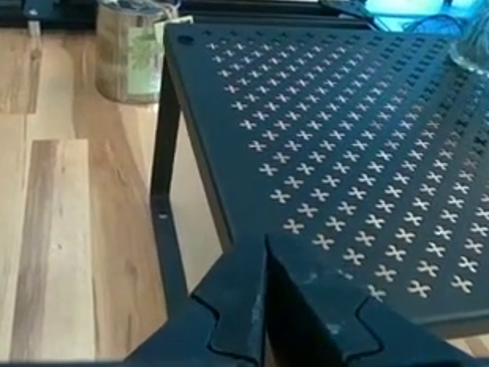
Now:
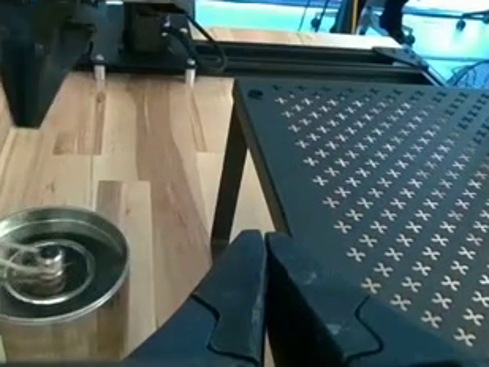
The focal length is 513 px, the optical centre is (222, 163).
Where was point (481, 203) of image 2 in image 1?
[411, 143]
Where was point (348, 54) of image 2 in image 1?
[294, 7]
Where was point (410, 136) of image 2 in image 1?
[344, 79]
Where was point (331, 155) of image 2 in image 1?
[261, 99]
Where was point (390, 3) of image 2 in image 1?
out of view
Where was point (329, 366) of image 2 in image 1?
on the gripper
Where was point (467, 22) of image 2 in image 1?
out of view
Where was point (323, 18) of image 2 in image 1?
out of view
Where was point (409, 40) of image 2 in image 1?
out of view
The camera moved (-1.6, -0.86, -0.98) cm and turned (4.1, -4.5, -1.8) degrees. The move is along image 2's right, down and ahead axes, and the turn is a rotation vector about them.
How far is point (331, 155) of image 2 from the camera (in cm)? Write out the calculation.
Same point in image 1: (261, 99)
Lens distortion: small
Corrected for the turn = (261, 99) rotated by (-4.1, 4.5, 1.8) degrees = (303, 138)
Disparity in x = 303 - 331 = -28 px
Pixels from centre = 303 - 222 = 81 px
Depth = (focal length * move right - pixels from centre * move ahead) / disparity = (513 * (-1.6) - 81 * (-0.98)) / (-28) = (-820.8 - (-79.38)) / (-28) = -741.42 / (-28) = 26.5 cm
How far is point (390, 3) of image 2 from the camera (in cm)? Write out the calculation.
Same point in image 1: out of view, so can't triangulate
Depth by eye: about 310.5 cm
